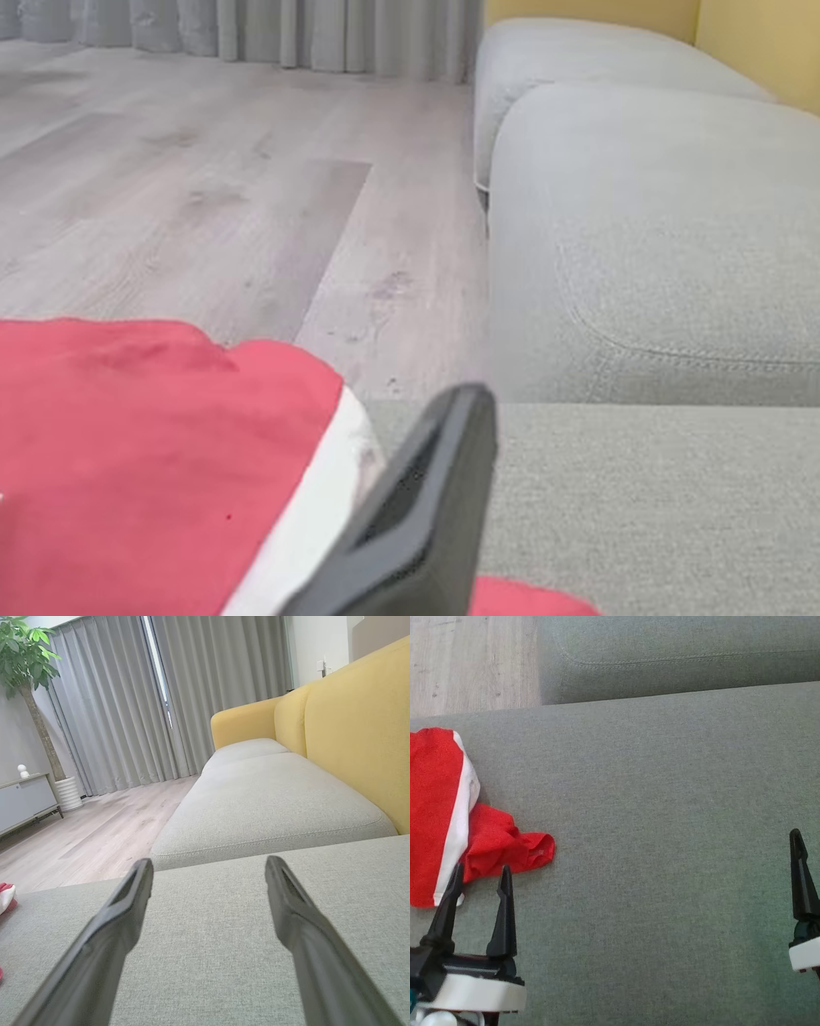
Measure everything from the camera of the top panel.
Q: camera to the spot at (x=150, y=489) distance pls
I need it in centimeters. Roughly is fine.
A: 24 cm
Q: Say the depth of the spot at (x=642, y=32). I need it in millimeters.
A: 2526 mm
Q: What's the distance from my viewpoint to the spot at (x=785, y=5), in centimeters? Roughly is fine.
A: 190 cm
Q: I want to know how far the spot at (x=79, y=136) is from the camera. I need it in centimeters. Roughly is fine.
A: 247 cm
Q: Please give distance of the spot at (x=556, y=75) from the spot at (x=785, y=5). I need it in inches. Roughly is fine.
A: 23 in
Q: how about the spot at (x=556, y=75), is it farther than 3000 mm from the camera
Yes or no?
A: no
